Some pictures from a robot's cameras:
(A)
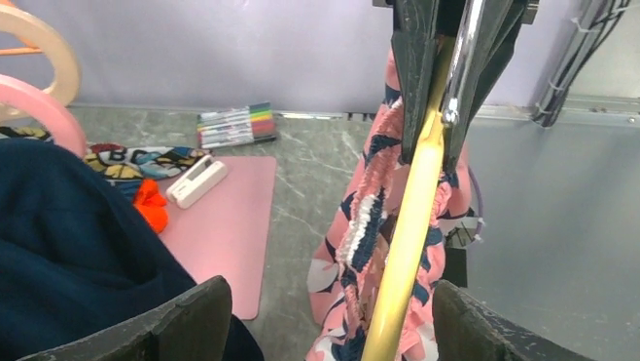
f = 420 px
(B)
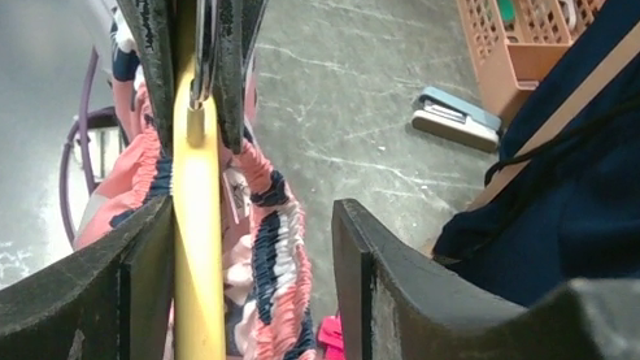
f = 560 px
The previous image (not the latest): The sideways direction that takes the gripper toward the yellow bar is right.
